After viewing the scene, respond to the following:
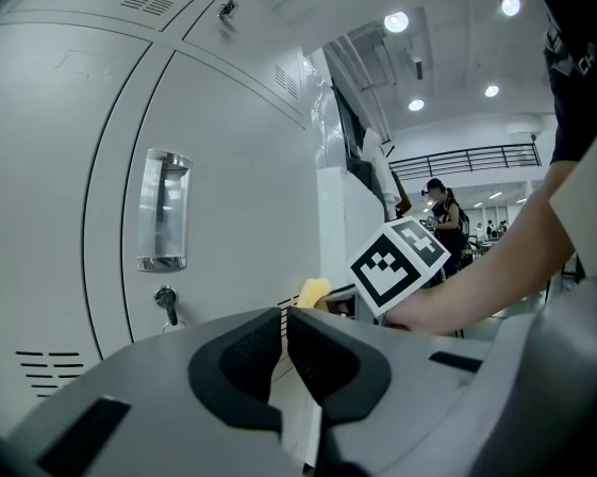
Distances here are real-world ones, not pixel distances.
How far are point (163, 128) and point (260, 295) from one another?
21.4 cm

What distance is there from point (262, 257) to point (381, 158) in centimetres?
118.2

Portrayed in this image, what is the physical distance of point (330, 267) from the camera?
0.306m

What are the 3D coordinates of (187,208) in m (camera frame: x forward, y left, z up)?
(0.128, 0.102, 0.027)

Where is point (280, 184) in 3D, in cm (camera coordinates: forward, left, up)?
(22.8, 2.6, 7.9)

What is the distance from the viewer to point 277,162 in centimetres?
22.3

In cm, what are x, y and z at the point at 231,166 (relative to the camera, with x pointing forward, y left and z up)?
(16.3, 7.6, 8.2)

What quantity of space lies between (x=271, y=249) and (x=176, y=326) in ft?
0.465

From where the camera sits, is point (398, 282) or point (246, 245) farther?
point (246, 245)

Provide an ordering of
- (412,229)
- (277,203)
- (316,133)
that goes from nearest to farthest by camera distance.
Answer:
(412,229), (277,203), (316,133)

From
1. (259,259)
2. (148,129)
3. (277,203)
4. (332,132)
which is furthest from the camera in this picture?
(332,132)

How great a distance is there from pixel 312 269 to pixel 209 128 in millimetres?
266

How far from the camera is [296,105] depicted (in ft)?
0.886

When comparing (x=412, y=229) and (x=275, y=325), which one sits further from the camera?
(x=412, y=229)

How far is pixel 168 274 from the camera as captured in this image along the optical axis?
0.374 feet

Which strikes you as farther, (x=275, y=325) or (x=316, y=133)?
(x=316, y=133)

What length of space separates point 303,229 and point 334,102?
2.737ft

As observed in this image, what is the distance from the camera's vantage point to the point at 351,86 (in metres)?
2.963

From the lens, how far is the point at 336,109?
0.697 m

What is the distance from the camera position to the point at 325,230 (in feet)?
1.019

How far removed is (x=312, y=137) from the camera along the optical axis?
31.0 cm

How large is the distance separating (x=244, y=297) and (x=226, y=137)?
189 millimetres

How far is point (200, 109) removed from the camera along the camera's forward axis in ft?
0.415
